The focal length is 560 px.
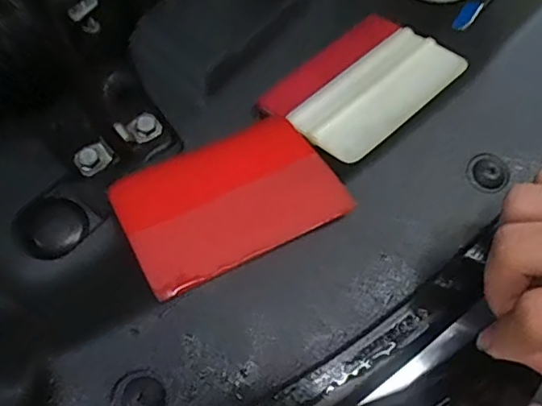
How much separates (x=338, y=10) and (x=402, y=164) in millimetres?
114

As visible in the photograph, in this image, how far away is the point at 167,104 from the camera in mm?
311

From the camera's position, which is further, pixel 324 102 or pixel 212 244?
pixel 324 102

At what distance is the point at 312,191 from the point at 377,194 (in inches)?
1.33

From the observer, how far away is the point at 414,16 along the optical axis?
35.0cm

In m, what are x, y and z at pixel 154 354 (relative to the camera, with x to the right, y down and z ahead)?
(-0.049, 0.063, 0.237)

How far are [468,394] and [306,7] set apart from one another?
0.239 metres

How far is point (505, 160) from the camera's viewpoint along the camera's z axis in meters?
0.297

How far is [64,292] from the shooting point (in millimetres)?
253

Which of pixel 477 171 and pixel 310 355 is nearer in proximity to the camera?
pixel 310 355

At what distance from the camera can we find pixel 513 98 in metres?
0.322

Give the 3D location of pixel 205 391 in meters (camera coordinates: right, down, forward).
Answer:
(-0.027, 0.079, 0.236)

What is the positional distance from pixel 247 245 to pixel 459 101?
0.488 feet

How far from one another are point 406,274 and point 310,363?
0.207 ft

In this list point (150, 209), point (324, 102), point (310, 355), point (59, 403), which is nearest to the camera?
point (59, 403)

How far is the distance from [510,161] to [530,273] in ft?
0.308

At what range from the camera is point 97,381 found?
22.7 cm

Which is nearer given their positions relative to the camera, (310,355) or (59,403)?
(59,403)

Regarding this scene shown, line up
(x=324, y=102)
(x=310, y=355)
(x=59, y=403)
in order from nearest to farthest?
(x=59, y=403) → (x=310, y=355) → (x=324, y=102)

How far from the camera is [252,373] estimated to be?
243 mm

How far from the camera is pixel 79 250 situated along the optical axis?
0.268 m

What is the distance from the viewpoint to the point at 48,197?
0.282 m

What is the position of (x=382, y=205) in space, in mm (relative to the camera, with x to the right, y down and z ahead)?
(56, 1, 281)
